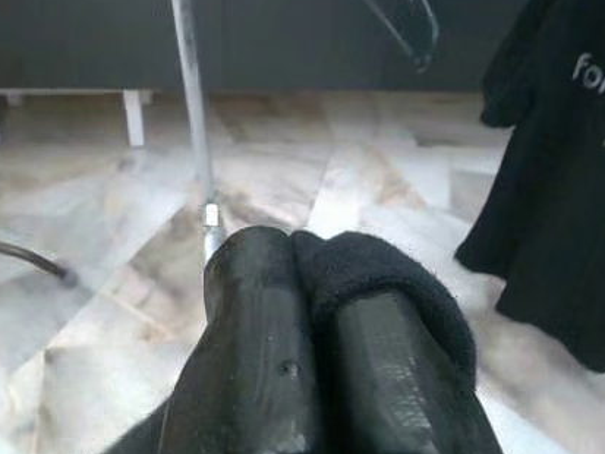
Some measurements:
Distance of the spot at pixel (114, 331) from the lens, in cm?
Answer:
112.3 cm
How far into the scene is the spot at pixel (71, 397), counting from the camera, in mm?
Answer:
1005 mm
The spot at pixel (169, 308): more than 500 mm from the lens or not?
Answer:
yep
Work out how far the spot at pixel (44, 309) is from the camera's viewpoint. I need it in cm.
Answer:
114.8 cm
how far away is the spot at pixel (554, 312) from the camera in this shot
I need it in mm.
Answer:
1054 mm
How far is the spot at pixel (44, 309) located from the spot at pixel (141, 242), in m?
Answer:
0.265 m
